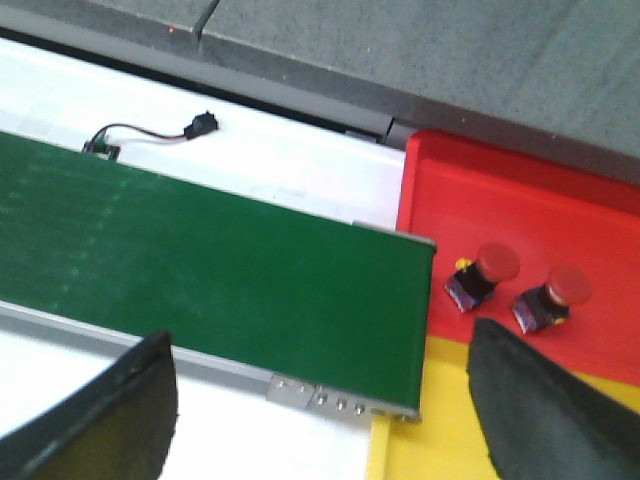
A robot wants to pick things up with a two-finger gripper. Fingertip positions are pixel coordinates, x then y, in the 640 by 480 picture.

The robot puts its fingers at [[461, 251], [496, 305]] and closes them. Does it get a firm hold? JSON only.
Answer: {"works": true}

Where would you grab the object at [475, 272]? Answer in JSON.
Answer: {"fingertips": [[477, 238], [497, 315]]}

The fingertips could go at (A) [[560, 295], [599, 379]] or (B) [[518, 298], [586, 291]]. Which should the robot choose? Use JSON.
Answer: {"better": "B", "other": "finger_hits_object"}

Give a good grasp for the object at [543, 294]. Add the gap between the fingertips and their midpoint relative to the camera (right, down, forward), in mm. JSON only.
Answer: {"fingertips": [[516, 283], [589, 316]], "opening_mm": 69, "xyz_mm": [214, 65, 449]}

